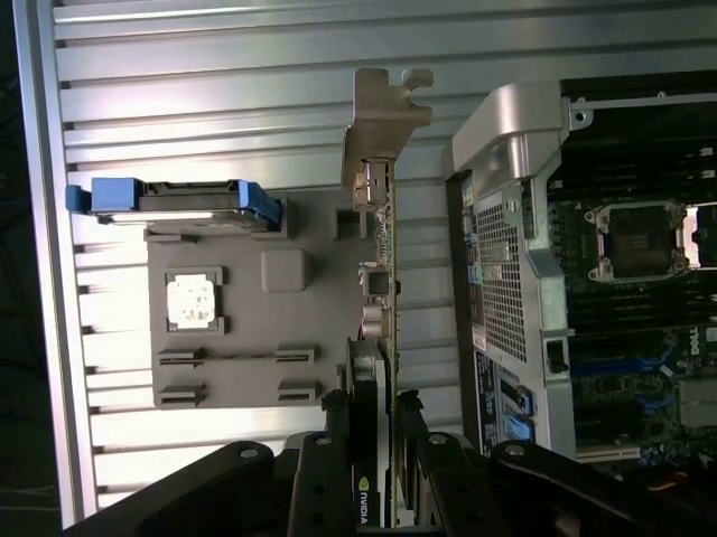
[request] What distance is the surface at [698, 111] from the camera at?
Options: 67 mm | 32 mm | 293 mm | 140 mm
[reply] 293 mm
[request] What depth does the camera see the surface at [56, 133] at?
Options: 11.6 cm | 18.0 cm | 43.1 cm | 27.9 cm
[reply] 43.1 cm
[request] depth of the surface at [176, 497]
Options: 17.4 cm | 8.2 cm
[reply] 8.2 cm
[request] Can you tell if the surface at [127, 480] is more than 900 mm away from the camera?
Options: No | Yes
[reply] No
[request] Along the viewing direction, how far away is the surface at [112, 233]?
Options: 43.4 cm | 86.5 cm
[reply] 43.4 cm
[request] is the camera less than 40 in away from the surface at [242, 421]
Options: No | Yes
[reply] Yes
